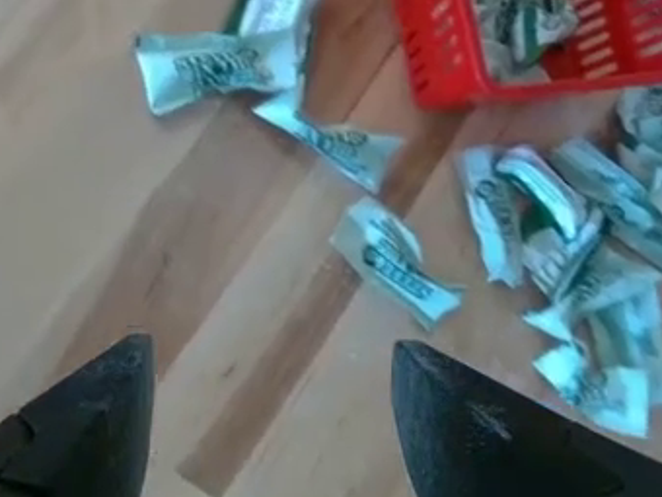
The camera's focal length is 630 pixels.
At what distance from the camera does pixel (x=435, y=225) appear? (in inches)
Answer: 10.9
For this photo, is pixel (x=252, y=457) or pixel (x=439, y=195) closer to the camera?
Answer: pixel (x=252, y=457)
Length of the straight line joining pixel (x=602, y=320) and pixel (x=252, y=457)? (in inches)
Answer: 6.7
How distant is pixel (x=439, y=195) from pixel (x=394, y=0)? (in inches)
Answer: 3.4
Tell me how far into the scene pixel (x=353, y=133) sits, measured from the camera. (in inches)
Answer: 9.9
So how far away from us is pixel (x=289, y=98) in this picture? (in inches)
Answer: 9.6
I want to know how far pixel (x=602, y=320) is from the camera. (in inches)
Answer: 11.9
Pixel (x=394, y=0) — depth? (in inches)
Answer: 11.0
